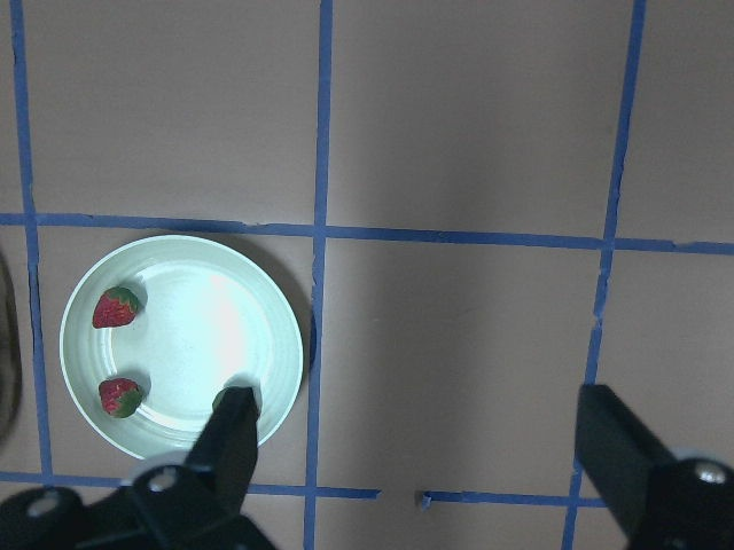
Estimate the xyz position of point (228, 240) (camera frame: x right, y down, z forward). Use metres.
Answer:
(-0.122, -0.027, 0.443)

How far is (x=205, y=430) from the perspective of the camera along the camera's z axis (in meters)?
0.122

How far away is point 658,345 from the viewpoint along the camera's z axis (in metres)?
0.460

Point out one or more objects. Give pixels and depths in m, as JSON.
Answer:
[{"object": "strawberry", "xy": [119, 397], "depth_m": 0.433}]

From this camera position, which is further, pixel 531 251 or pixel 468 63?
pixel 531 251

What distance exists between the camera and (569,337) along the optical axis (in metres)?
0.458

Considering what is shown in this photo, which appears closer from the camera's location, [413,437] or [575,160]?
[575,160]

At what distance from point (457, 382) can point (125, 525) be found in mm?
391

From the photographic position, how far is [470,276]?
0.448 m

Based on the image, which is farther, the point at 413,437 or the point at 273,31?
the point at 413,437

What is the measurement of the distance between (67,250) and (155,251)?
0.271 feet

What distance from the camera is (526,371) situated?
463 mm

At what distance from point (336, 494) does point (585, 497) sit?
0.739ft

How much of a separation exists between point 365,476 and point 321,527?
2.59 inches

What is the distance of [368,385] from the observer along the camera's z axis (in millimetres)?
466

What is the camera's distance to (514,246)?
44.4 centimetres

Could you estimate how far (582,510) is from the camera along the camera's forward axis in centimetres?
48.8

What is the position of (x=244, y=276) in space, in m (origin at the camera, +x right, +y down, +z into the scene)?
(-0.106, 0.003, 0.433)
